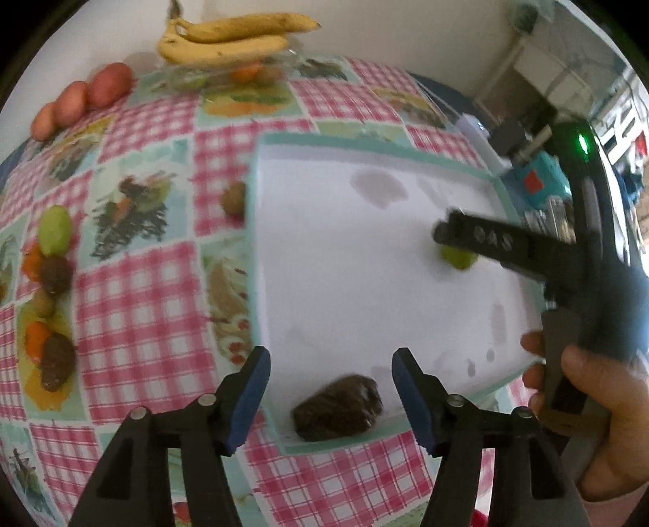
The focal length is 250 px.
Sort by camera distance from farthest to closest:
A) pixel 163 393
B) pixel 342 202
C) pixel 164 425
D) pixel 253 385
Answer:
pixel 342 202, pixel 163 393, pixel 253 385, pixel 164 425

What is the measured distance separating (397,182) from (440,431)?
22.3 centimetres

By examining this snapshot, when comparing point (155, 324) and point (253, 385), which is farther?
point (155, 324)

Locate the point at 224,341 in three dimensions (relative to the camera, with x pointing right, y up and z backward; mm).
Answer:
(-68, -36, -150)

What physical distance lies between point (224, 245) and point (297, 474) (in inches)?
6.68

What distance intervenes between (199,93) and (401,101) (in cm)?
29.0

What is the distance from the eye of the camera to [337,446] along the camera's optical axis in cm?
12.5

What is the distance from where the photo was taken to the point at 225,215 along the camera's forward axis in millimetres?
175

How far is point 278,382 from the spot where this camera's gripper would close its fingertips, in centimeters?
4.6

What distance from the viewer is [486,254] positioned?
0.362ft

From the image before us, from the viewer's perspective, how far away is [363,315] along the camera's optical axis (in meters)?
0.175

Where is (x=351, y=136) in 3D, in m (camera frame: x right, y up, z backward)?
(0.024, 0.158, -0.229)

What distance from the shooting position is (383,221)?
0.205 meters

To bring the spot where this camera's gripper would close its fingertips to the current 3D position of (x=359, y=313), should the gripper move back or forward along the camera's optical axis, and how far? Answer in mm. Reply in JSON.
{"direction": "forward", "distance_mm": 44}

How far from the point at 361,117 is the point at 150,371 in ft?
1.057

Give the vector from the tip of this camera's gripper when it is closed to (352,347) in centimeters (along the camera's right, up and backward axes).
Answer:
(1.6, -0.8, -3.6)

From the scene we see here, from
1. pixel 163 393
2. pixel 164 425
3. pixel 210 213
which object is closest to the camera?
pixel 164 425

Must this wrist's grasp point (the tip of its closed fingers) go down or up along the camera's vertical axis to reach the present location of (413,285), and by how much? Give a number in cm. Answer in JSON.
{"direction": "up", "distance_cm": 3.5}

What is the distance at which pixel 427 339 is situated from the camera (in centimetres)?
18.2

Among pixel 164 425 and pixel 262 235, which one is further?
pixel 262 235

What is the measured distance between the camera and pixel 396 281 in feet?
0.623

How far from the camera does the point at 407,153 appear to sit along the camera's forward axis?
22.1 cm

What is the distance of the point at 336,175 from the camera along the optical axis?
209mm

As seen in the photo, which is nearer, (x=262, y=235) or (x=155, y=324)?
(x=155, y=324)

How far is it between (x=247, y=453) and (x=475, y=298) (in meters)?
0.228

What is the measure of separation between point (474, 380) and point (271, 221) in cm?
21.7

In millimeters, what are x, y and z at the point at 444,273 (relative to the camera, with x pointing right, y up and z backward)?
(103, 11, -205)
